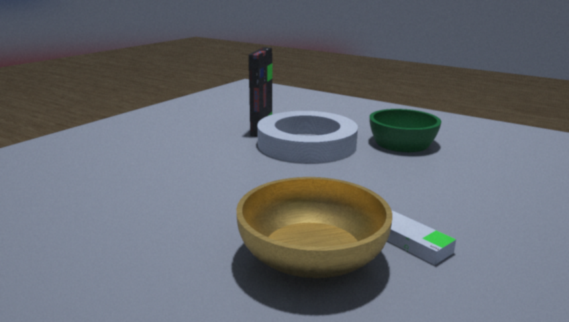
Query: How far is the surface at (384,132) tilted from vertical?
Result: 12°
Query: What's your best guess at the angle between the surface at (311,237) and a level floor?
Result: 0°
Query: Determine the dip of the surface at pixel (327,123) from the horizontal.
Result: 90°
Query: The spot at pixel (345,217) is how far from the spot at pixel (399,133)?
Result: 188 millimeters
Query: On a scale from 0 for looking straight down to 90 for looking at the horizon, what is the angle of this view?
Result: 68°
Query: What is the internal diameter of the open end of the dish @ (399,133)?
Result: 72 millimeters
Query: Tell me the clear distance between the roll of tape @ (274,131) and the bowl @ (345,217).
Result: 123 millimeters
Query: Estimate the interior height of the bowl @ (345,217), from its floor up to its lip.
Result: 31 millimeters
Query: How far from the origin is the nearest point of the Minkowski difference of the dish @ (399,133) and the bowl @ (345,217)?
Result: 173 millimeters
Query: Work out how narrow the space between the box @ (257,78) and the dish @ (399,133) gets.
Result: 127 millimeters
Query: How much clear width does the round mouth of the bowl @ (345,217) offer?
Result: 99 millimeters
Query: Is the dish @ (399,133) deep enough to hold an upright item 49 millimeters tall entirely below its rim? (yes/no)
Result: no
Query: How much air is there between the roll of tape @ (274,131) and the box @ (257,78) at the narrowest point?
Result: 4 millimeters
